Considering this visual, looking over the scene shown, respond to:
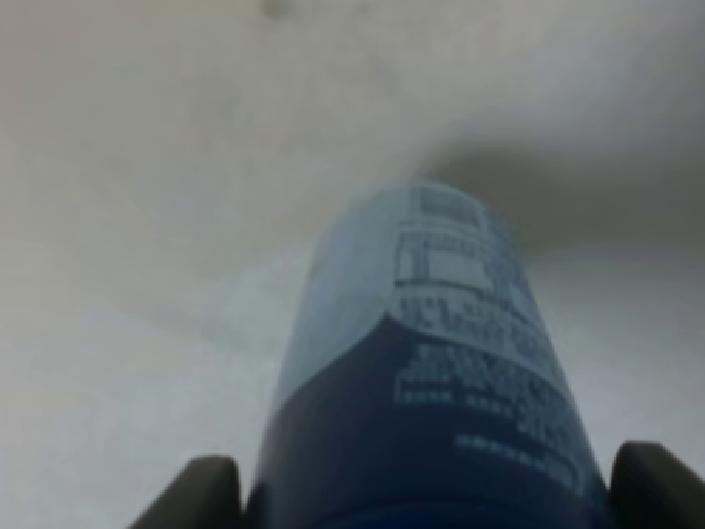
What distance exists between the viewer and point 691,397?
1.058ft

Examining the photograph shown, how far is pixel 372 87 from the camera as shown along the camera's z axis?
0.293 m

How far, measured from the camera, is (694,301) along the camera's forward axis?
31.5 cm

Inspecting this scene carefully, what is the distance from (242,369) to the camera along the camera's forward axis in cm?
31.0

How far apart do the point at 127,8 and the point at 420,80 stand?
3.56 inches

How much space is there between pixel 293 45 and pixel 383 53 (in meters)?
0.028

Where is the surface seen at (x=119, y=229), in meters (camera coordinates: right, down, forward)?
(-0.073, -0.011, 0.297)

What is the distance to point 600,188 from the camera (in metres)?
0.305

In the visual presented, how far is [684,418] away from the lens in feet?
1.063

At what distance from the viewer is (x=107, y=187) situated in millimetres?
294

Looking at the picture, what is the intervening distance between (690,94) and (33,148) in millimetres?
206

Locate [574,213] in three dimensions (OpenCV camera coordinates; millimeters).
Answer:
(73, -17, 306)

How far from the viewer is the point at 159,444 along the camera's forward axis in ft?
1.027

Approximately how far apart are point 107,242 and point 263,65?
0.074 m
